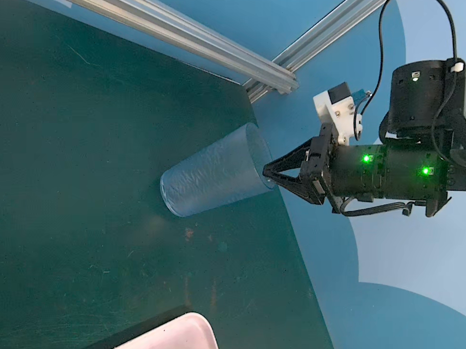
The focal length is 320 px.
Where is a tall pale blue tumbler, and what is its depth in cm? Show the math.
Position in the image: (218, 176)
Edge pixels: (168, 208), (268, 150)
Size in pixels = sqrt((268 - 168)^2 + (208 - 150)^2) = 116 px
Physical size: about 15.5 cm
Depth = focal length * physical size / size in pixels = 320 * 15.5 / 116 = 42.8 cm
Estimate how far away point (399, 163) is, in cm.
31.9
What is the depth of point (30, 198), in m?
0.31
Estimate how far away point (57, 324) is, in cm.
29.7
